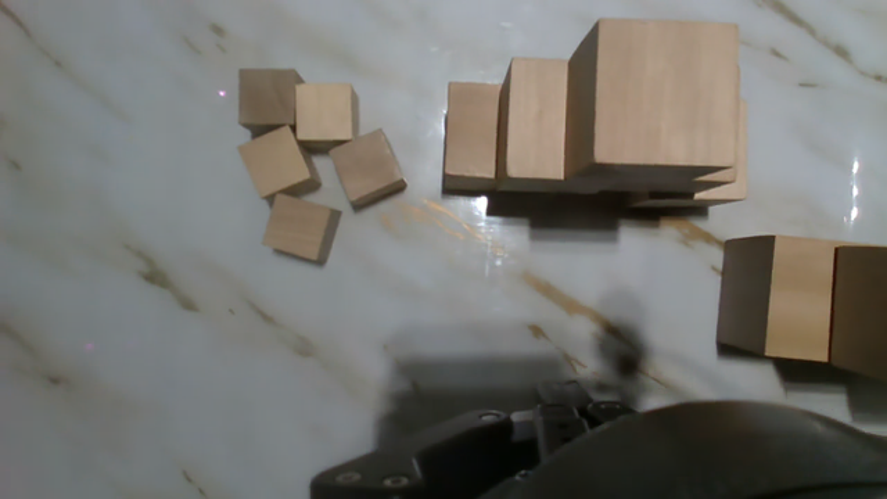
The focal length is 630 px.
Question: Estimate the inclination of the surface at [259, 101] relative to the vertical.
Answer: 88°

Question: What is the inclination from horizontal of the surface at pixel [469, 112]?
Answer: 1°

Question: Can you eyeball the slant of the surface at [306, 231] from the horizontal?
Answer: 2°

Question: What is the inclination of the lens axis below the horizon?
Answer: 89°

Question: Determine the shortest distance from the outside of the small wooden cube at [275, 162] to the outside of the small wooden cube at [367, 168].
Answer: 1.1 cm

